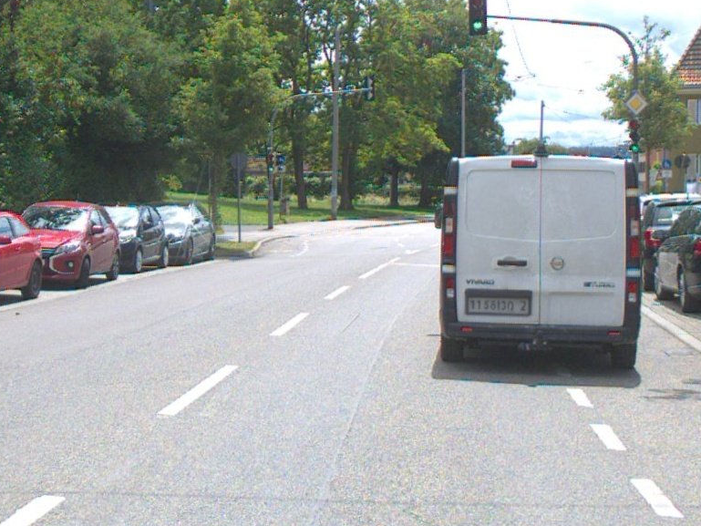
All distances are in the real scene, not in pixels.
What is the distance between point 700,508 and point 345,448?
7.72 ft

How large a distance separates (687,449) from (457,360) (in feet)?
15.3

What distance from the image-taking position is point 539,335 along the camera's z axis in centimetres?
1362

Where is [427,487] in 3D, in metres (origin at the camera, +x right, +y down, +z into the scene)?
(0.42, 1.18, 8.24)

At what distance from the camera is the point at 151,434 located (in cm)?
963

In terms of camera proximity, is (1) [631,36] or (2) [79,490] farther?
(1) [631,36]

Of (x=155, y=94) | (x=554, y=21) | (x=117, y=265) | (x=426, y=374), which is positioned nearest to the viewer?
(x=426, y=374)

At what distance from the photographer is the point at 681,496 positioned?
8220 mm

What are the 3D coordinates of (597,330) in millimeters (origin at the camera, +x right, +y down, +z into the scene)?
(2182, 566, 13455)

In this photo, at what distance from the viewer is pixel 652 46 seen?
40.0 meters

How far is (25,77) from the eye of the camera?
36.8 m

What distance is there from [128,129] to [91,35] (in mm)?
3049

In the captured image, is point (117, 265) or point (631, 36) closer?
point (117, 265)

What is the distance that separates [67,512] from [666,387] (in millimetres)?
7041

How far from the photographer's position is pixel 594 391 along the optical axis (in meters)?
12.5

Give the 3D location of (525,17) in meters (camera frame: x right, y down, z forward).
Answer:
(4.43, -5.97, 37.99)

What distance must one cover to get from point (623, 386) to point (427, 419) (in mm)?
2826

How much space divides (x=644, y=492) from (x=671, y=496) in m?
0.15

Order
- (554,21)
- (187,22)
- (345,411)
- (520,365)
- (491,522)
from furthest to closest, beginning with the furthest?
(187,22) → (554,21) → (520,365) → (345,411) → (491,522)

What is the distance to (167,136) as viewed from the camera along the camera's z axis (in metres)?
43.3

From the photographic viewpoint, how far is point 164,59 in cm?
4192

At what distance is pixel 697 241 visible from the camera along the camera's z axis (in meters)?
20.2
